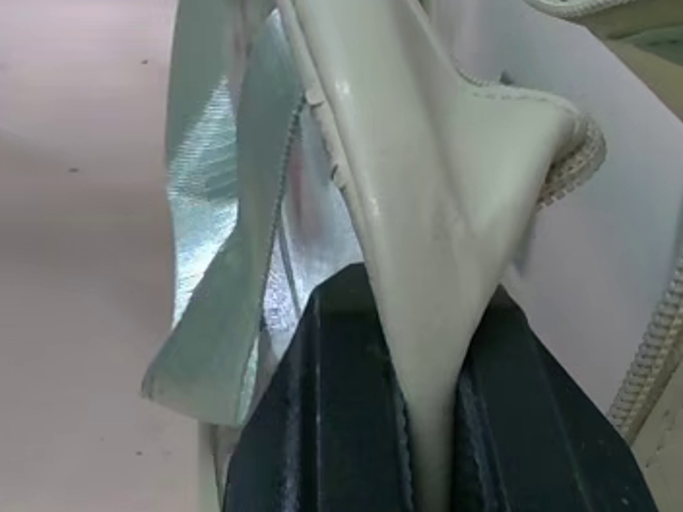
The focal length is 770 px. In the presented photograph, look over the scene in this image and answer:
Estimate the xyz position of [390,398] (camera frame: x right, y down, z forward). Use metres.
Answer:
(0.004, 0.012, 0.065)

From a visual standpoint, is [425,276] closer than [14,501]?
Yes

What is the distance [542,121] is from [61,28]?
362 millimetres

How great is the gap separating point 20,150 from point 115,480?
0.16 metres

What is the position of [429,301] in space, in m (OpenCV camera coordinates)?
(0.008, 0.004, 0.070)

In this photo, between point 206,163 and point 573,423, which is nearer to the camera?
point 573,423

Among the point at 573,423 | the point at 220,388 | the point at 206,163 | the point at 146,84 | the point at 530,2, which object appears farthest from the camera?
the point at 146,84

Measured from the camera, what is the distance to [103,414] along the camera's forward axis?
0.22m

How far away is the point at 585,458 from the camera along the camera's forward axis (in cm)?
6.2

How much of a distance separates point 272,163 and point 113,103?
19.3 centimetres

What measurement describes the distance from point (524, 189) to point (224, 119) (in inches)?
6.63

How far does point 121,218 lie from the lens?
28.3 cm

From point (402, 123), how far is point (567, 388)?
0.03m

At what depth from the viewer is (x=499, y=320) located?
7.4 cm

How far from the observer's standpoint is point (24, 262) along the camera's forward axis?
10.36 inches

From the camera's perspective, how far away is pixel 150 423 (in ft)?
0.72

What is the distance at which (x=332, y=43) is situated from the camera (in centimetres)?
8.5

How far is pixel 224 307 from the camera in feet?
0.61

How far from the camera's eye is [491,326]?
74 mm

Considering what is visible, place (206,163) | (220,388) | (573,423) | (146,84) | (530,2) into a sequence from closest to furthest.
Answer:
(573,423)
(530,2)
(220,388)
(206,163)
(146,84)

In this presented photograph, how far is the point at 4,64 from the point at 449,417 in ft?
1.15

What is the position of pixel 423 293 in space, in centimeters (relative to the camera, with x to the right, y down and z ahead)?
(0.7, 0.3, 7.0)

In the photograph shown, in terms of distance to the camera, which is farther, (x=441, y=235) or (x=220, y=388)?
(x=220, y=388)
